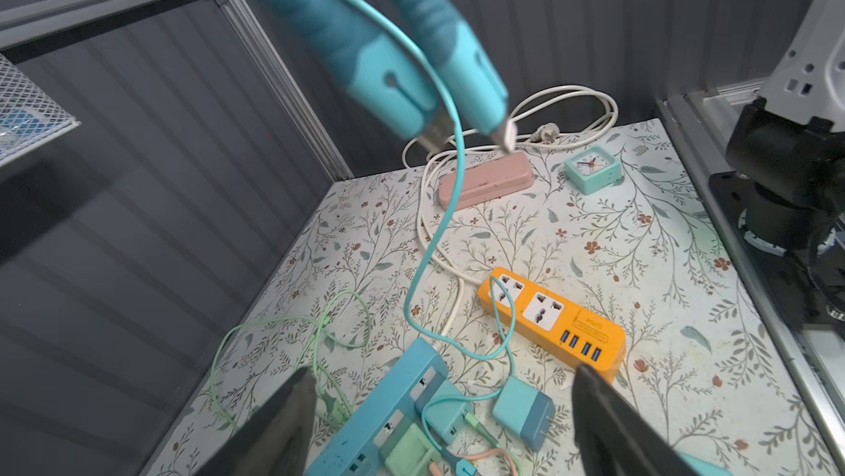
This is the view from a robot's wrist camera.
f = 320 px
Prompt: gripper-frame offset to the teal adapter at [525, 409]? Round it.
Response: right: 8cm, down: 21cm, forward: 12cm

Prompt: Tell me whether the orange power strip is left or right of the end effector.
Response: right

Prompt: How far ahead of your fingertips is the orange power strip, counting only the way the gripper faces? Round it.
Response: 18cm

